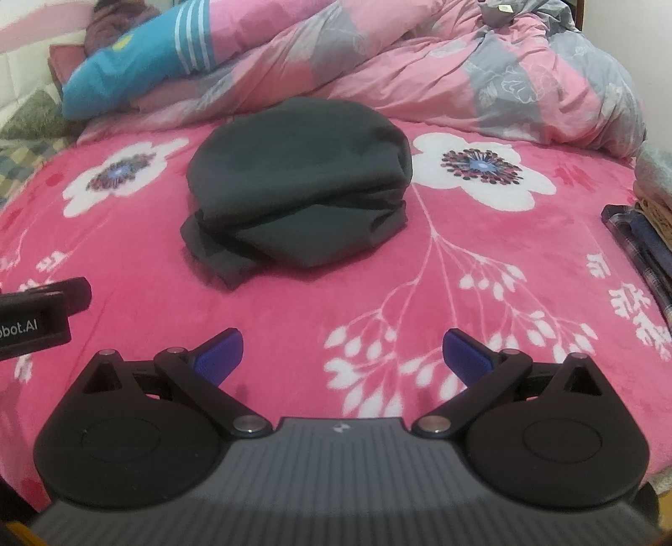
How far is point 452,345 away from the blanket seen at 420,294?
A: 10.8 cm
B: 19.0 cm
A
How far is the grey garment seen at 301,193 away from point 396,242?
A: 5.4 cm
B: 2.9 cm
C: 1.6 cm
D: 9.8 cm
D
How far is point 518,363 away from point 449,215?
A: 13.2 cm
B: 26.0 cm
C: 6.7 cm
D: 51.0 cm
B
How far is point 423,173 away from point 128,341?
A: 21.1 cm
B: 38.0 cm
B
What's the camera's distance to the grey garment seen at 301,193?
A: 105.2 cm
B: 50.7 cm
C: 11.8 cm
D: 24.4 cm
D
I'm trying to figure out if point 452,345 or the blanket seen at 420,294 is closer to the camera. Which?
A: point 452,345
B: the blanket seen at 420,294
A
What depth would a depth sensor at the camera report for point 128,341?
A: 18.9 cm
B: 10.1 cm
A
